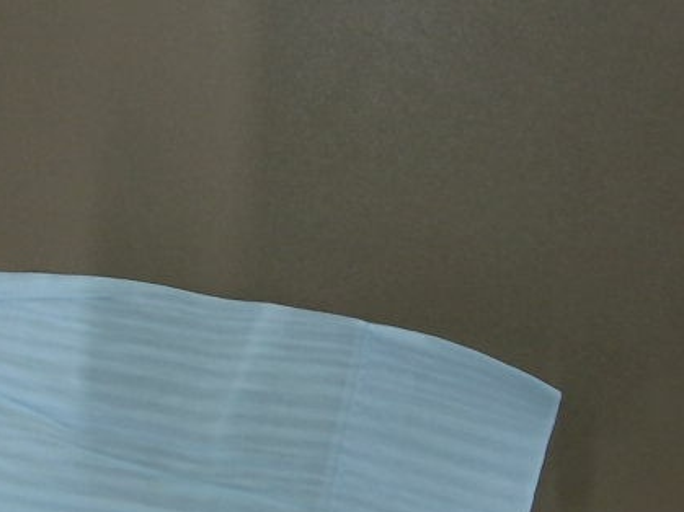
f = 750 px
### Compute the depth of the surface at (x=480, y=489) in camera coordinates.
186 mm, roughly.

### How far does the camera sit from the surface at (x=621, y=335)?
It's roughly 190 mm from the lens.

### How much is the distance from the surface at (x=621, y=335) to the surface at (x=480, y=489)?
Looks like 52 mm.

### distance from camera to the surface at (x=493, y=100)?
It's 196 mm away.

### How far does the surface at (x=293, y=392) lie from the point of view of this shot?
Around 191 mm.

